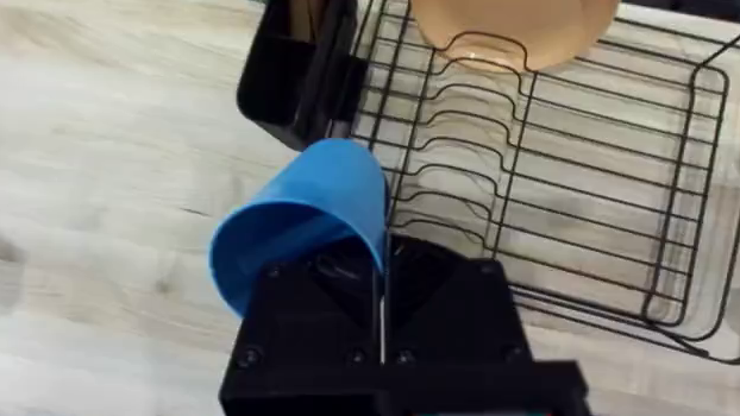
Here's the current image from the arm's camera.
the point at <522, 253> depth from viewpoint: 446 millimeters
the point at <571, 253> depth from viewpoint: 445 millimeters
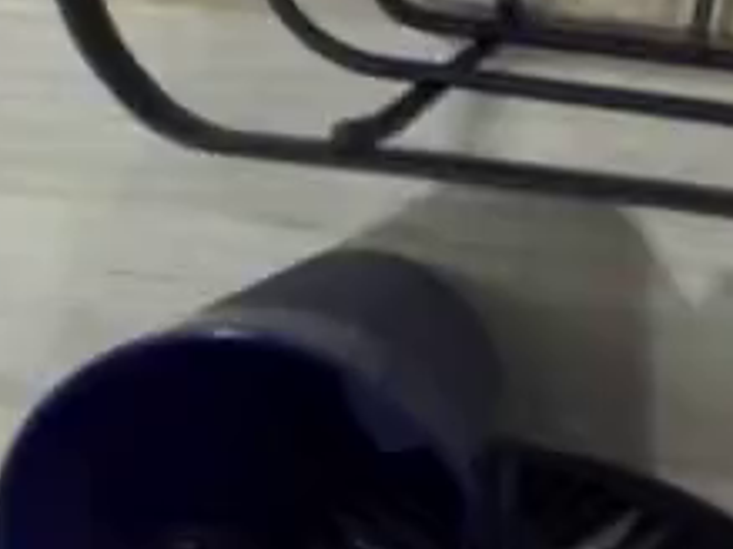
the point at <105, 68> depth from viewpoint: 175 millimeters
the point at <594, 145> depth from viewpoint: 250 millimeters
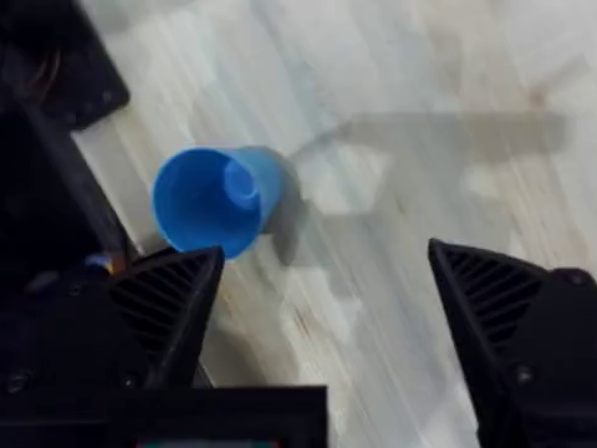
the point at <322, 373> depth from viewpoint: 420 millimeters
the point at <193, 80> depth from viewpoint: 380 millimeters
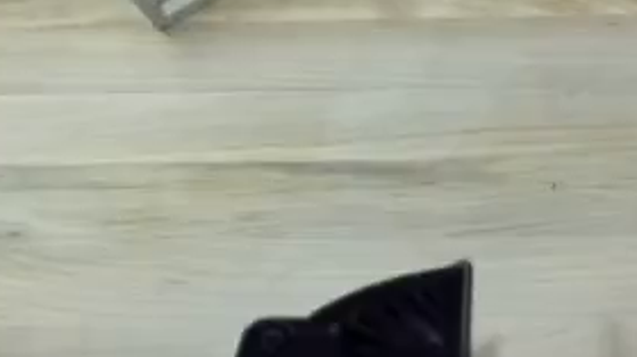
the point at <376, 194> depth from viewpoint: 480 millimeters
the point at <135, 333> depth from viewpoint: 484 millimeters
